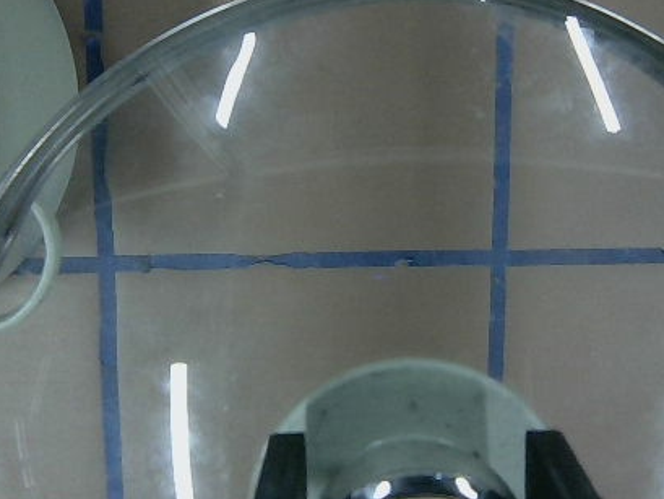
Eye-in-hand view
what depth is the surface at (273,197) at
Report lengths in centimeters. about 44.1 cm
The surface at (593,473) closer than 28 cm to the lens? no
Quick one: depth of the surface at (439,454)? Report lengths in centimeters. about 14.4 cm
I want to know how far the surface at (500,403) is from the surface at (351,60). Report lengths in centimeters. about 29.2 cm
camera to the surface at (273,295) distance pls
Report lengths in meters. about 0.457 m
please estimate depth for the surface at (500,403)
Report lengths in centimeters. about 16.1 cm
